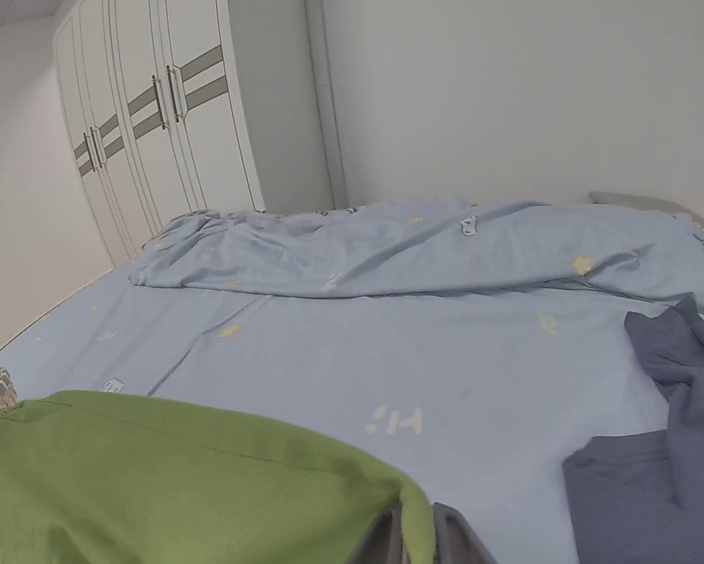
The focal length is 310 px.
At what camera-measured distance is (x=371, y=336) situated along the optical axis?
1.238 feet

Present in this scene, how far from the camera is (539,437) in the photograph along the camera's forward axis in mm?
199

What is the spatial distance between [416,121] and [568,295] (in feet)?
3.855

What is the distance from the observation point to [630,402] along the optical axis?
0.656 ft

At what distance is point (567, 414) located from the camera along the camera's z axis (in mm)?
211

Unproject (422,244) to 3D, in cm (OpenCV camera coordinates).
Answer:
(11.0, -6.1, 49.7)

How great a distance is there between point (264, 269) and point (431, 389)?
42.6 cm

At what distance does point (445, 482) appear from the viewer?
186 millimetres

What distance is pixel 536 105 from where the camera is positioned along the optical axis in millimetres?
1060

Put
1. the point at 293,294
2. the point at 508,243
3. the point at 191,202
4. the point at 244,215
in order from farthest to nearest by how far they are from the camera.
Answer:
the point at 191,202 > the point at 244,215 > the point at 293,294 > the point at 508,243

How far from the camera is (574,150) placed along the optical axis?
41.27 inches

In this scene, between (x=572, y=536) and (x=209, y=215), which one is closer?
(x=572, y=536)

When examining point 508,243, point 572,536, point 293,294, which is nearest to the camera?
point 572,536

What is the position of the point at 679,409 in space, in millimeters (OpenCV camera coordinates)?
(267, 92, 157)

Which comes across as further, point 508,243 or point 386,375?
point 508,243

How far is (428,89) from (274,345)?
128.8 centimetres

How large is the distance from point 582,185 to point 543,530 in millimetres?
1372

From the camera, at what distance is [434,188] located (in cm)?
140.8

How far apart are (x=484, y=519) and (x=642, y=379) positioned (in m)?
0.225

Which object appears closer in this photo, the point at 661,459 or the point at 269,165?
the point at 661,459

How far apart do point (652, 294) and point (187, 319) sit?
0.730 m

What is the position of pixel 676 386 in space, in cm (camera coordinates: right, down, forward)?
(28.8, 8.0, 17.8)

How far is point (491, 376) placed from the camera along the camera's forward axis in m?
0.274
